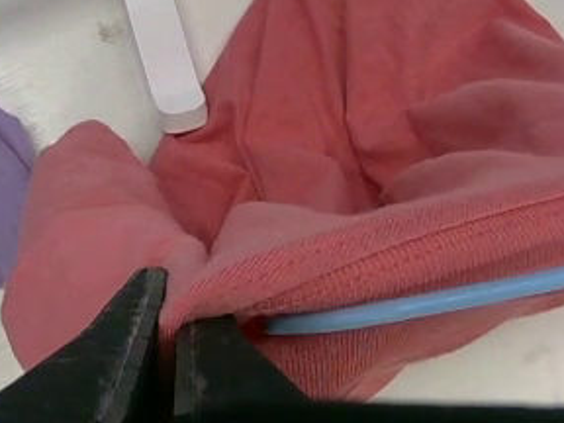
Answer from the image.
Prompt: Could you check which is nearer to the camera, the point at 549,355 or the point at 96,331? Answer in JSON.
Response: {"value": "point at 96,331"}

Prompt: Which is closest to the camera between the point at 549,265 and the point at 187,378? Answer in JSON.
Response: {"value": "point at 187,378"}

Prompt: For the log: distance between the point at 549,355 and the point at 188,69? (in mm) Answer in JSON.
Response: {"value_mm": 292}

Prompt: Find the depth of the point at 188,69. (in mm) Answer in JSON.
Response: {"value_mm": 443}

Prompt: Please tell me the depth of the point at 98,357 as seen from the camera. (in mm) Answer in JSON.
Response: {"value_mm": 96}

Prompt: Is the point at 502,61 less than 660mm out from the lens? Answer in JSON.
Response: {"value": true}

